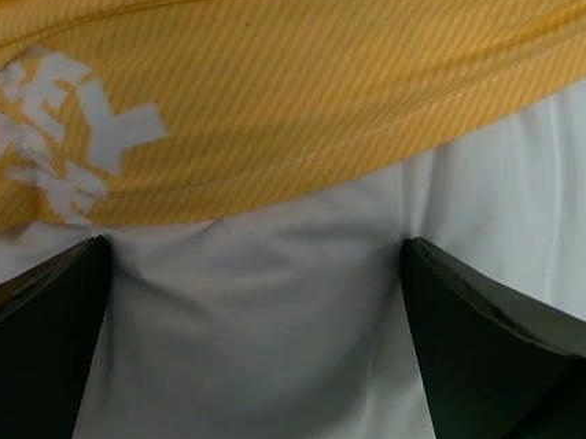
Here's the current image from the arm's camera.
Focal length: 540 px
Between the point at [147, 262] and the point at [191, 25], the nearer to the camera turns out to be the point at [191, 25].
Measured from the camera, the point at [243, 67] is 12 cm away.
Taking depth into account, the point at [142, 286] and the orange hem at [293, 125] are 6 cm apart.
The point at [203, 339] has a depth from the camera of 14 cm.
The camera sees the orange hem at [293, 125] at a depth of 12 cm.
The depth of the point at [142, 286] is 14 cm.
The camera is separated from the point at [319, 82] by 12 cm.
